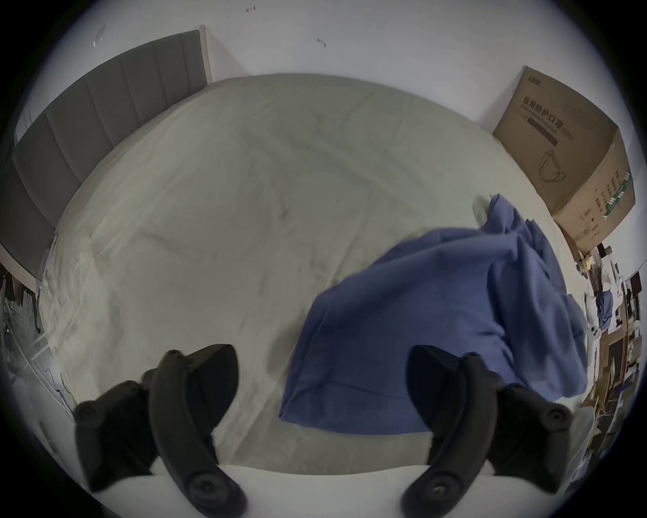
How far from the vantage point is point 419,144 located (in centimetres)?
27.8

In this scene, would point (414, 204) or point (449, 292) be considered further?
point (414, 204)

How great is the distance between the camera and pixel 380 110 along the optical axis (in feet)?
1.143

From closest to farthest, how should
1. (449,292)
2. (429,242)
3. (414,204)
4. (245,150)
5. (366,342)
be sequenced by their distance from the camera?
(366,342), (449,292), (429,242), (414,204), (245,150)

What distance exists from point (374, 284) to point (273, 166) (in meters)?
0.176

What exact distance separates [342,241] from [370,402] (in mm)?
131

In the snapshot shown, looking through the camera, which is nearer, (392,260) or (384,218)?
(392,260)

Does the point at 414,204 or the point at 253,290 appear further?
the point at 414,204

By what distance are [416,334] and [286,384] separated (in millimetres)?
105

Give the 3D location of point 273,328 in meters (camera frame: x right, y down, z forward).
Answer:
(-0.035, 0.049, 0.126)

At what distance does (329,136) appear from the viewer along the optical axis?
9.95 inches

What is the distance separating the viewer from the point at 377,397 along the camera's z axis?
4.40 inches

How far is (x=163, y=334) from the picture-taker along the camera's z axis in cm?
11.1

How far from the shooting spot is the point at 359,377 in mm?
118

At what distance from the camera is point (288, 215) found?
17.3 centimetres

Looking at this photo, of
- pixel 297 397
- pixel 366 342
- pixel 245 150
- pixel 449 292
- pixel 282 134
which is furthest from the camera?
pixel 282 134

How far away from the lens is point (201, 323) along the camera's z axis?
12.1 cm

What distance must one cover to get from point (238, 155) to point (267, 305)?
0.205m

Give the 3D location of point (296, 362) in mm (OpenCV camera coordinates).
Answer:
(-19, 71, 119)

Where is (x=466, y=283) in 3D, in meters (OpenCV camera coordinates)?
(0.140, 0.023, 0.153)

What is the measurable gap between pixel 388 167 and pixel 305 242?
16.0 centimetres

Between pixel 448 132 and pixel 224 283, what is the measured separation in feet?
1.897

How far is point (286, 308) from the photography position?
0.439ft
